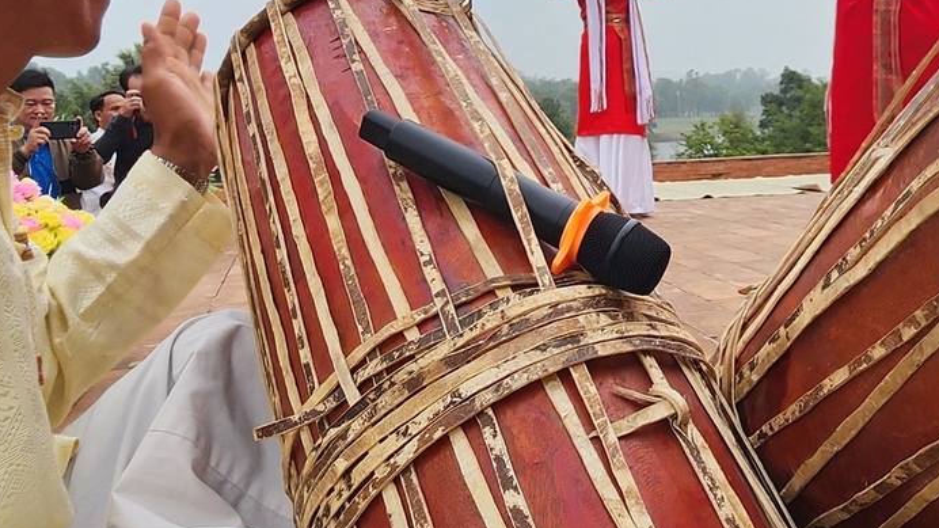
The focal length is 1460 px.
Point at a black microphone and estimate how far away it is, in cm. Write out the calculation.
Location: (540, 201)
Endpoints: (358, 120), (662, 274)
Apparent span = sqrt((662 - 358)^2 + (274 - 120)^2) = 341 px
Physical span ≈ 26.7 cm
Depth = focal length * physical span / apparent span = 1460 * 26.7 / 341 = 114.3 cm
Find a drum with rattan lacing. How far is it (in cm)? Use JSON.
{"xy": [513, 481], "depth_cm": 100.5}
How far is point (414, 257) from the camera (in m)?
1.144
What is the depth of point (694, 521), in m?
1.001
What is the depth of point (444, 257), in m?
1.137
